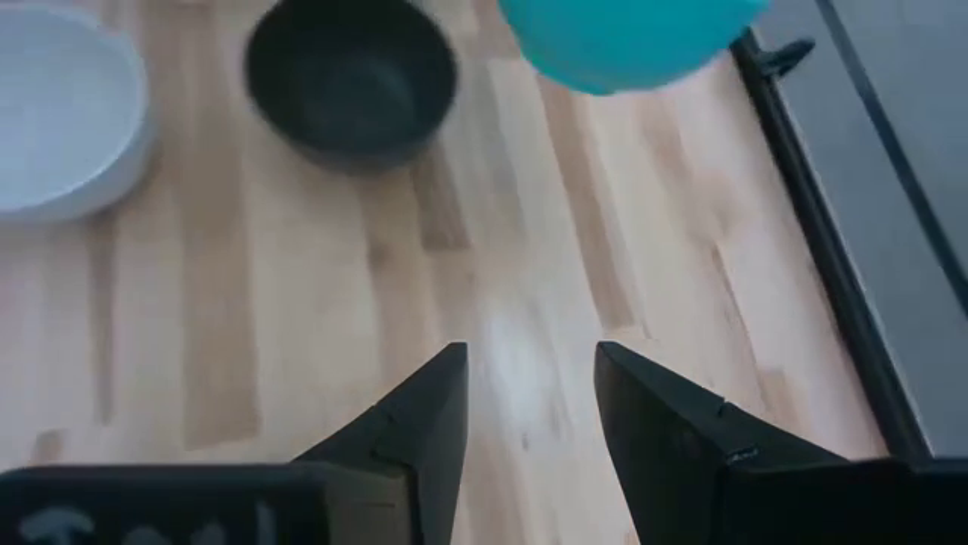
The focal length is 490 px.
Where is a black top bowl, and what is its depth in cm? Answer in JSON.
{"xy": [351, 67], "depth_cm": 40.7}
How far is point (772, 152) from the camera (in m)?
0.489
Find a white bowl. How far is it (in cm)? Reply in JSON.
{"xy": [76, 115], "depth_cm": 37.7}
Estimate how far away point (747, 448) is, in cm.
6.0
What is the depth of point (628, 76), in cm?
23.8
